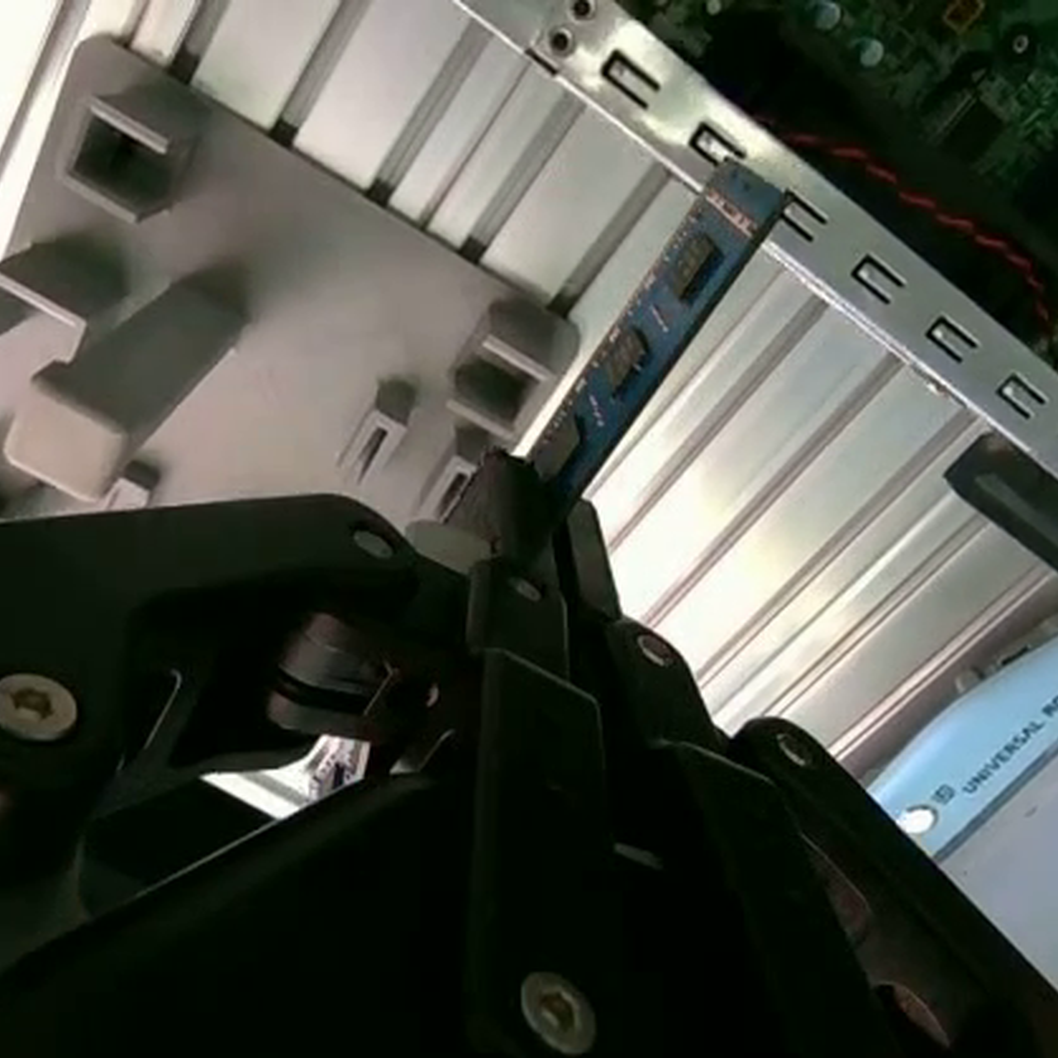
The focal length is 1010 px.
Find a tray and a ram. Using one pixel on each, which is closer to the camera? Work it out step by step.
Tray: at (211, 279), depth ≈ 37.9 cm
Ram: at (651, 332), depth ≈ 14.7 cm
Comparison: 14.7 < 37.9
Closer to the camera: ram
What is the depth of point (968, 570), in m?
0.430
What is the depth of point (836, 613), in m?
0.444
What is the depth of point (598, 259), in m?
0.373
